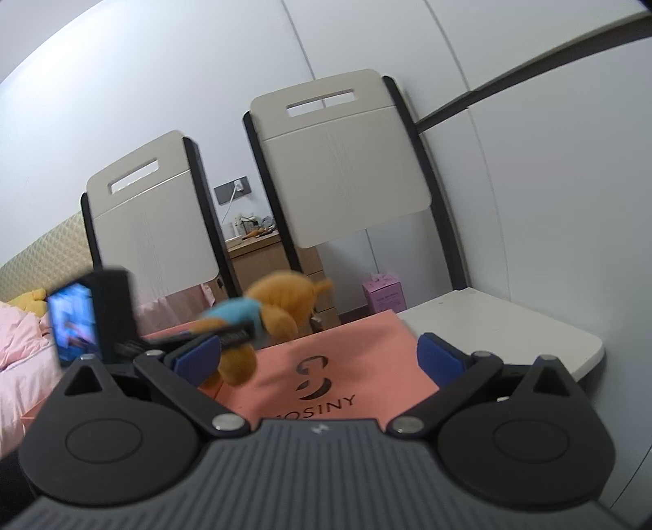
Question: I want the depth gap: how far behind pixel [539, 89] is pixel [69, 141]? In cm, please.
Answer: 99.2

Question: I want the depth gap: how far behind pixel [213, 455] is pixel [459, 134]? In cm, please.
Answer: 40.8

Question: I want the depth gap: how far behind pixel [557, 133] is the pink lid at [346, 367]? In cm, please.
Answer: 14.2

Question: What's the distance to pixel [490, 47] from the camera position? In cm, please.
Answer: 28.6

